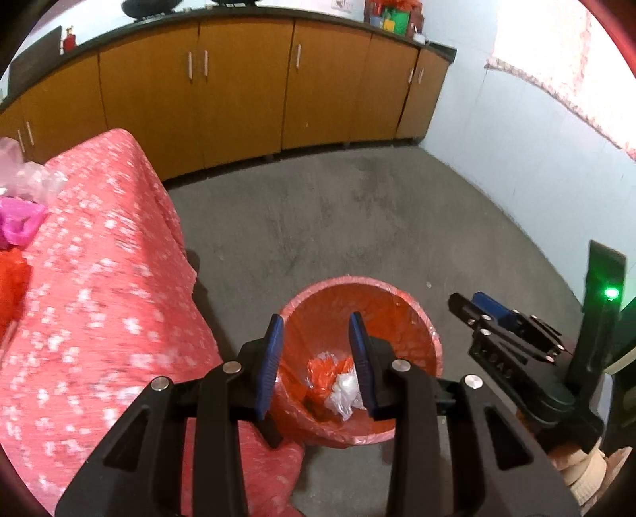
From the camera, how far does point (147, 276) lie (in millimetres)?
147

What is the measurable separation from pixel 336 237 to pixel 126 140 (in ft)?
2.397

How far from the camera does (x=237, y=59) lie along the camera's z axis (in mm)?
666

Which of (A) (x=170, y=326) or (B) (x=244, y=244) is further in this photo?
(B) (x=244, y=244)

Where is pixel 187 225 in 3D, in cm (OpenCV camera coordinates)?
(-49.5, -12.6, 83.0)

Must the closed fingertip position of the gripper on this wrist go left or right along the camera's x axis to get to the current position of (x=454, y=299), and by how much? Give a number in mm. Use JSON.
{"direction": "right", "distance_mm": 119}

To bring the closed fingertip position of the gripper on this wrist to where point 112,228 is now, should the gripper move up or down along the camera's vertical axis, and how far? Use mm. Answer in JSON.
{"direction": "up", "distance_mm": 59}

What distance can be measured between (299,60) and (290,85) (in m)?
0.127

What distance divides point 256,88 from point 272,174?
41.8cm

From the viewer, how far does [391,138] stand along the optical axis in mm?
1440

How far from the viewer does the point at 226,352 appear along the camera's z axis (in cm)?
57.2

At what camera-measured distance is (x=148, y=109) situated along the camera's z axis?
0.621 meters

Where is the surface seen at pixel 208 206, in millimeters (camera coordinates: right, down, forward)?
(-440, -207, 904)

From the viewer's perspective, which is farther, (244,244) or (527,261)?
(527,261)

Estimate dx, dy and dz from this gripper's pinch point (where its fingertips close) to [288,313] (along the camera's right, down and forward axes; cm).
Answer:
(-4.4, 5.0, 23.8)

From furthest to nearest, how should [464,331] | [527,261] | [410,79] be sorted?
[410,79] > [527,261] > [464,331]

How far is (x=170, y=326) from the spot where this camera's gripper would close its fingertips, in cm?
10.9

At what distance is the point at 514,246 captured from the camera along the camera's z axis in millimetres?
1036

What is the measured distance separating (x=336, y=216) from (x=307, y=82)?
0.641 metres

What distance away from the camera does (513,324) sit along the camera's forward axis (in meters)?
0.157

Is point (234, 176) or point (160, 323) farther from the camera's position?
point (234, 176)

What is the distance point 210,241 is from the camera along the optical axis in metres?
0.799

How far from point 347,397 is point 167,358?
0.388m

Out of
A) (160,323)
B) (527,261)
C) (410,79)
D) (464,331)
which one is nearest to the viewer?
(160,323)

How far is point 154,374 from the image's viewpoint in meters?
0.098

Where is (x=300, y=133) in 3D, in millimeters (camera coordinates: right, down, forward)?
(-83, -624, 1104)

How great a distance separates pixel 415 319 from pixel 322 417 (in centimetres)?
26.1
